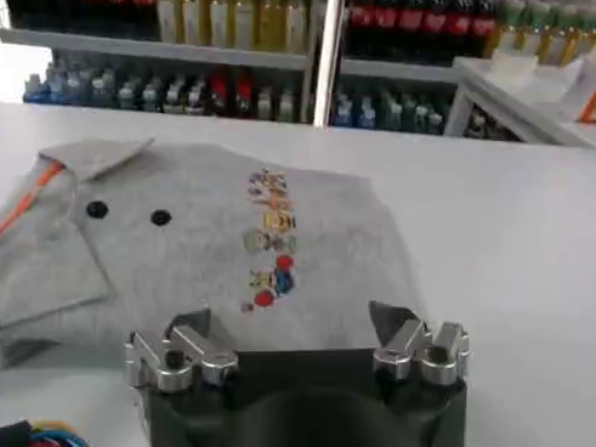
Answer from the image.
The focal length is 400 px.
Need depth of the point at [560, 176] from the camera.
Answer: About 48.0 cm
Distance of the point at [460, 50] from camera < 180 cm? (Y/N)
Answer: Y
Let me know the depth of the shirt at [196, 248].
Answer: About 25.1 cm
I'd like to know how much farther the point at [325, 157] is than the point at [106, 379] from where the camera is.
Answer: About 24.8 cm
